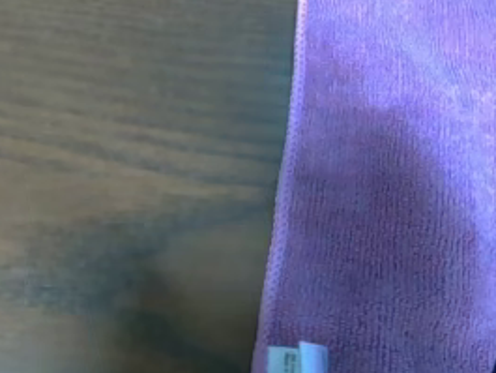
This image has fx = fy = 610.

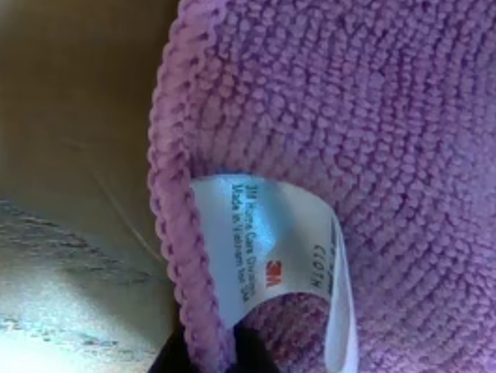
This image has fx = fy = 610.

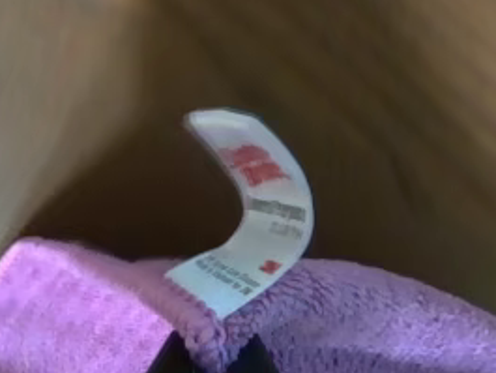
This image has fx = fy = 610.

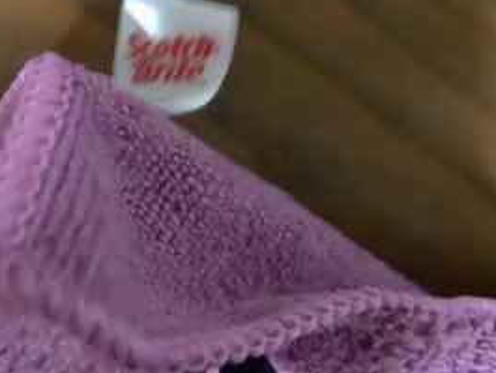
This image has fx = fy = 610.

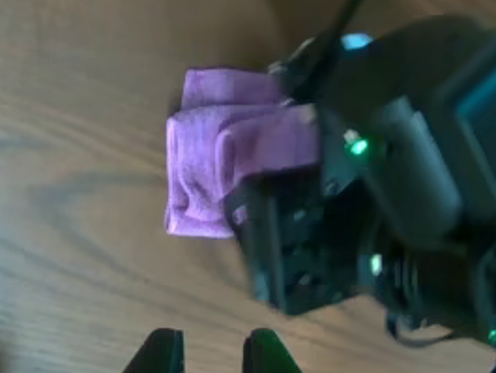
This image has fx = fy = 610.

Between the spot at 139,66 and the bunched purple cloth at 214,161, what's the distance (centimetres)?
About 8.3 centimetres.
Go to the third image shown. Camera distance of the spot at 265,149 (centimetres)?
Roughly 24.7 centimetres.
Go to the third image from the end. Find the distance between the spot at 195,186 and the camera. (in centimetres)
Somewhere near 24.0 centimetres.
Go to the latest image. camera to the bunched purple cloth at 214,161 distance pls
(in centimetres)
The depth is 41.3 centimetres.
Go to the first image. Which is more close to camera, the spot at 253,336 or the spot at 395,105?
The spot at 253,336 is closer.
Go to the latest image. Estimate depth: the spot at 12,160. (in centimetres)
Approximately 38.3 centimetres.
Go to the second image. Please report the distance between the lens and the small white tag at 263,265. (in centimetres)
8.1 centimetres, roughly.
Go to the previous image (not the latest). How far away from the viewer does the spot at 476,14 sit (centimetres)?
13.0 centimetres.
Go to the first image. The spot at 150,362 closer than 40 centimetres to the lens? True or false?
True.
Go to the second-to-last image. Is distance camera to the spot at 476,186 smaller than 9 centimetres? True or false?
False.
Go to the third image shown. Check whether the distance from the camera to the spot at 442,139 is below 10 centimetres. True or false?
False.
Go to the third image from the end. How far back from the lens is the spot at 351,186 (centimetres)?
The depth is 27.0 centimetres.
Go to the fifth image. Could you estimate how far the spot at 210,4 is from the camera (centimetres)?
Approximately 42.4 centimetres.
